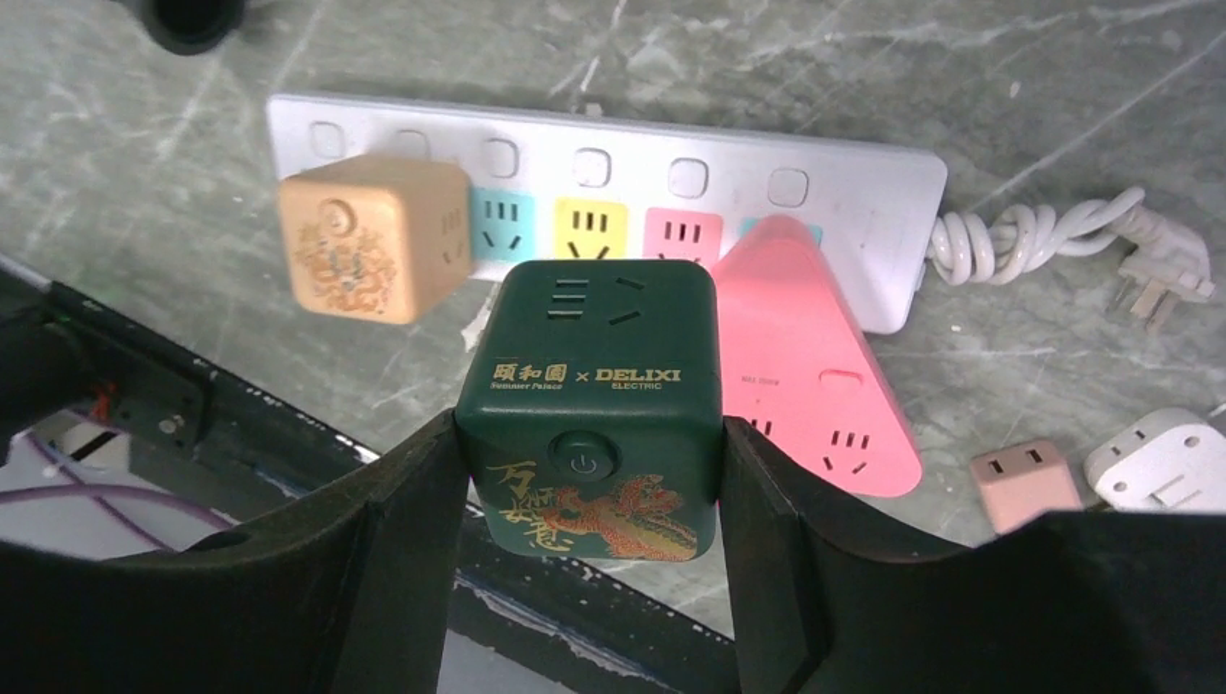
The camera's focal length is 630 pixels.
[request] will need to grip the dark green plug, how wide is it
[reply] 5.4 cm.
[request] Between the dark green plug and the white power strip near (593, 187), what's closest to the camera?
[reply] The dark green plug.
